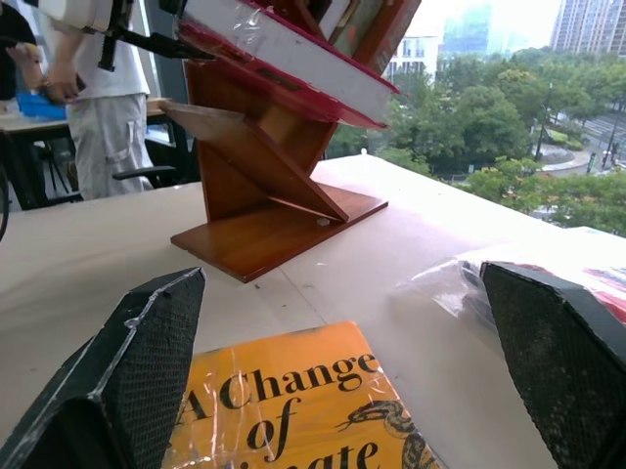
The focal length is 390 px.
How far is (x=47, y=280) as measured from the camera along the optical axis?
431 mm

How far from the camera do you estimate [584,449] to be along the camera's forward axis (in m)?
0.063

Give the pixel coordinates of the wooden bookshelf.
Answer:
(263, 186)

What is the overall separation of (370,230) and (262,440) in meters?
0.312

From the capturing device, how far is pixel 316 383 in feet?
0.782

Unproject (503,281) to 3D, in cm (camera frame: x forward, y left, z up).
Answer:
(9.1, -4.7, -1.1)

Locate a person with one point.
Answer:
(93, 87)

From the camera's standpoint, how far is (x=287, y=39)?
0.292 metres

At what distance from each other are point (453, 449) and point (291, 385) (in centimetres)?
9.9

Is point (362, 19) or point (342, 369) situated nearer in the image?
point (342, 369)

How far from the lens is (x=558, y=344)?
0.070 m

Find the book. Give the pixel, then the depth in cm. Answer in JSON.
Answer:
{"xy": [292, 58], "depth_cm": 29.8}

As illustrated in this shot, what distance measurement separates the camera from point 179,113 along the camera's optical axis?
0.404 m

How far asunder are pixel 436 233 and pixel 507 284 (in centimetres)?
37.7

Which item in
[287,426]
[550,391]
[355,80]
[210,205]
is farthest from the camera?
[210,205]

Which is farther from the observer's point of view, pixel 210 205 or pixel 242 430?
pixel 210 205

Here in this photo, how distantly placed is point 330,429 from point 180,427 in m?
0.088

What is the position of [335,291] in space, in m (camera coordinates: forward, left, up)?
(0.363, -0.026, -0.054)

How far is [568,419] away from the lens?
0.067 metres

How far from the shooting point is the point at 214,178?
1.682 feet
